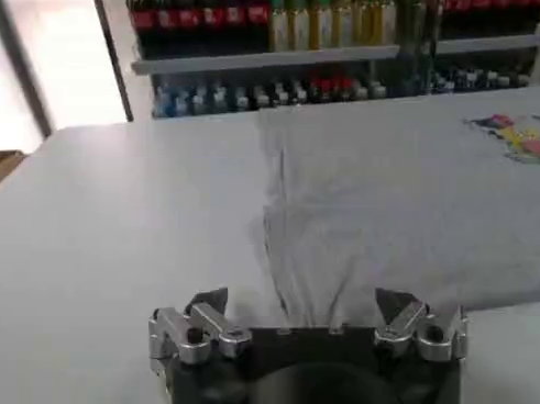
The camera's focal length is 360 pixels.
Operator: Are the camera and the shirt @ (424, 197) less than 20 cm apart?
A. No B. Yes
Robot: A
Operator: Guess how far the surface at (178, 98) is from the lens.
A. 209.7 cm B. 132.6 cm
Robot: B
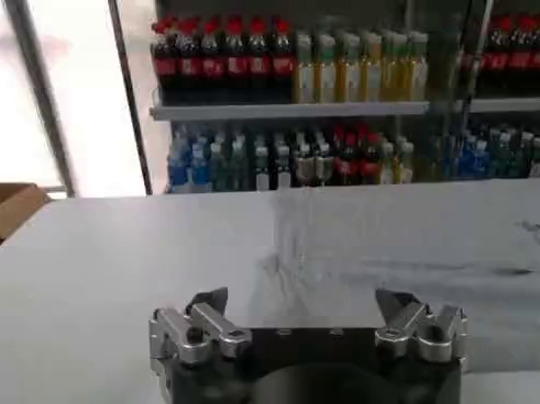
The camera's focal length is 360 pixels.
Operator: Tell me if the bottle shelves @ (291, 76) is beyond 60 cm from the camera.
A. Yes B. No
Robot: A
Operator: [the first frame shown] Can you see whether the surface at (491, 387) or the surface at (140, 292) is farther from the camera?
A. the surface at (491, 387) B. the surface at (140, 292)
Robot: B
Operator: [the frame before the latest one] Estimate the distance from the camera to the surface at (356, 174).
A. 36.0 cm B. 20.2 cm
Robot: A
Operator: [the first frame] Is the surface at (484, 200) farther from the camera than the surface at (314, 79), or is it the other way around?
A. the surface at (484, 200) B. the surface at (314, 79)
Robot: B
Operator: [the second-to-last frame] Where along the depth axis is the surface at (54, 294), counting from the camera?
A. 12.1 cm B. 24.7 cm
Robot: B
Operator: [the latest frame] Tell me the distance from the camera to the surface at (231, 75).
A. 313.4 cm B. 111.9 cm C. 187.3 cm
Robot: B
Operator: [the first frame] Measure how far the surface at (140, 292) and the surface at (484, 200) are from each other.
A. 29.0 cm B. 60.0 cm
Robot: A
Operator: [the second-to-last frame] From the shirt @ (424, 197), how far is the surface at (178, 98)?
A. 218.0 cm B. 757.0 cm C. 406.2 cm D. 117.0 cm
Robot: D
